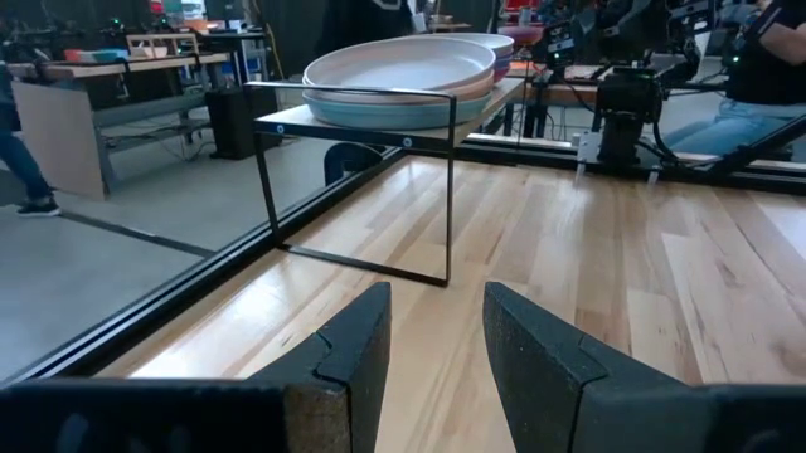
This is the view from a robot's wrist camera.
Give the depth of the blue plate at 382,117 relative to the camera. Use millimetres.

about 335 millimeters

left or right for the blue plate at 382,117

left

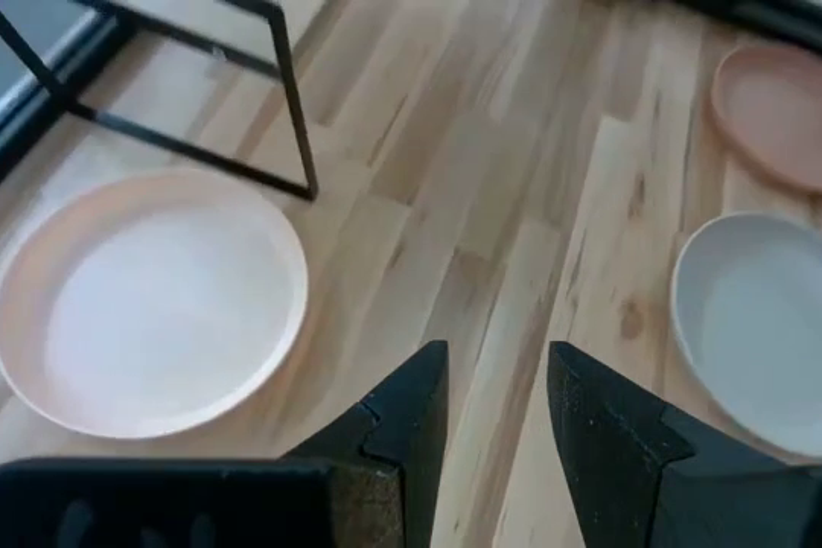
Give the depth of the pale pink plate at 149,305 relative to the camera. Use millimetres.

about 334 millimeters

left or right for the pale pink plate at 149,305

left

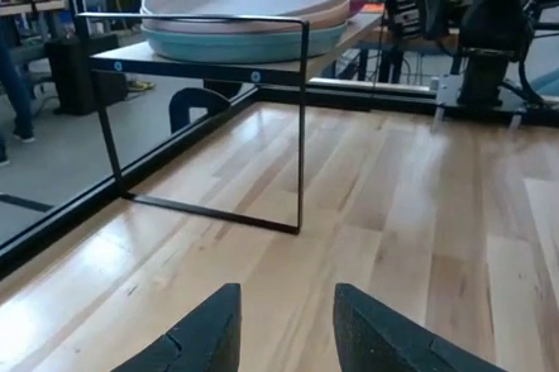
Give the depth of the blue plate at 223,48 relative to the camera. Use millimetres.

about 307 millimeters

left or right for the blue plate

left

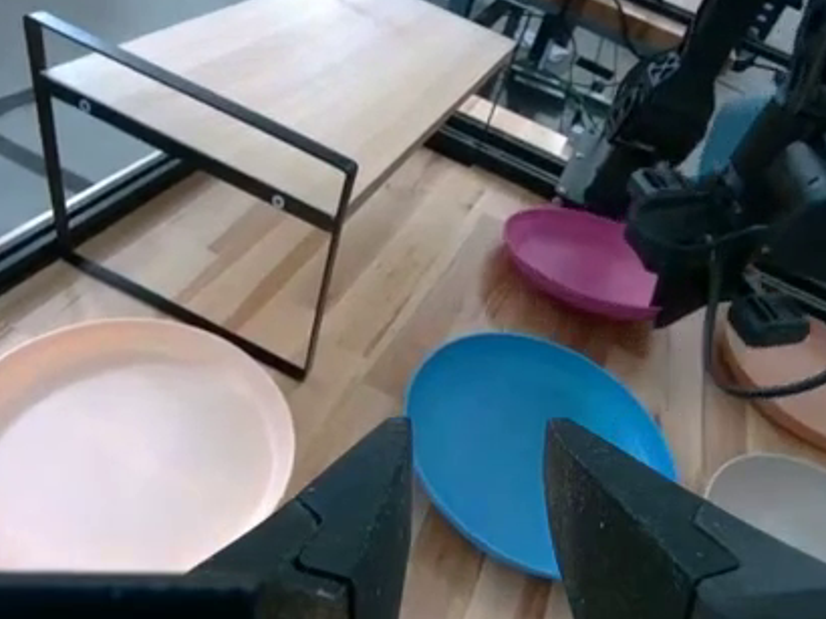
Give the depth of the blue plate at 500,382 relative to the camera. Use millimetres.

about 497 millimeters

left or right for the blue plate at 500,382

right

